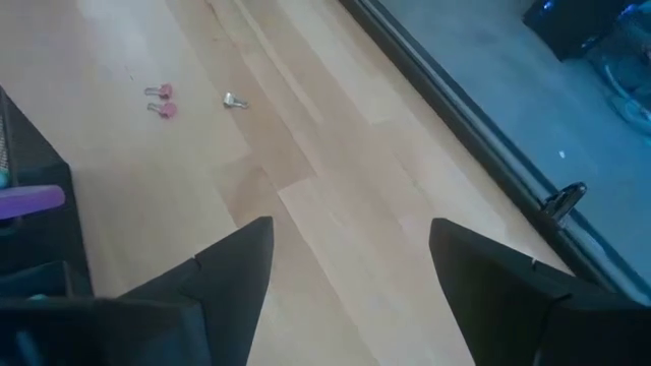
Which lies at the greater depth: the surface at x=40, y=225 or the surface at x=132, y=251?
Answer: the surface at x=132, y=251
Let me know the depth of the surface at x=630, y=180.
Answer: 1801 mm
So how far away from us is the surface at x=275, y=176 in this picture?
Answer: 325 mm
Camera-to-surface at x=335, y=173 range?
Answer: 343 mm
Tell me the distance from the viewpoint to the surface at x=73, y=15.
Answer: 366 mm
Determine the distance from the surface at x=352, y=277 to the surface at x=40, y=225.
Answer: 221 mm
